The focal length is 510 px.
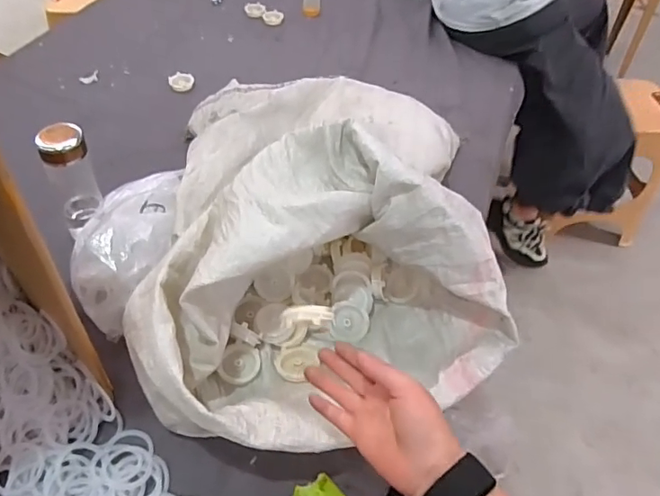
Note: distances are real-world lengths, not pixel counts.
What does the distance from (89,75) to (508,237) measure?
1.345 meters

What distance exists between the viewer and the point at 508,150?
1615 millimetres

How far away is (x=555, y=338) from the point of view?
173.9cm

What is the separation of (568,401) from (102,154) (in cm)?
129.2

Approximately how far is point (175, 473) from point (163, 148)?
67.4 centimetres

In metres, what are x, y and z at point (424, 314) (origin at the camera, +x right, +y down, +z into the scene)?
(0.129, 0.093, 0.749)

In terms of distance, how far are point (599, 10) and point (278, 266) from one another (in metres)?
1.473

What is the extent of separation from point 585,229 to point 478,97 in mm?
1071

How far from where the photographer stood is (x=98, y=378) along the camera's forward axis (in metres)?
0.613

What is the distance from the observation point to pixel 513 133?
158.1 cm

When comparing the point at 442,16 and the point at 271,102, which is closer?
the point at 271,102

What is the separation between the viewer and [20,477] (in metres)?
0.554

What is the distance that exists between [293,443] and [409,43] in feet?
3.776

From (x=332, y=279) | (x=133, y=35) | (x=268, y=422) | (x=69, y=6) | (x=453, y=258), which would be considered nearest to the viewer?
(x=268, y=422)

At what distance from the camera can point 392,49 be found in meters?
1.355

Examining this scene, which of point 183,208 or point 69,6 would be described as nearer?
point 183,208

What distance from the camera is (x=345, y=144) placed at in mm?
657

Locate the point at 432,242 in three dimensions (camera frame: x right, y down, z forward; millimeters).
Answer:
(118, -7, 636)

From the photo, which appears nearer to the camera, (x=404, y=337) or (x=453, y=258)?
(x=453, y=258)

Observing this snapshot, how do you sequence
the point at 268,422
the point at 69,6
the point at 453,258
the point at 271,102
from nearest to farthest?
the point at 268,422, the point at 453,258, the point at 271,102, the point at 69,6

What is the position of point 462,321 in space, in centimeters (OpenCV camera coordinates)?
(16.8, 9.5, 70.3)

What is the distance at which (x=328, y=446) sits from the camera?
55.5 cm

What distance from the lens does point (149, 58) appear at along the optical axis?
124.3 cm
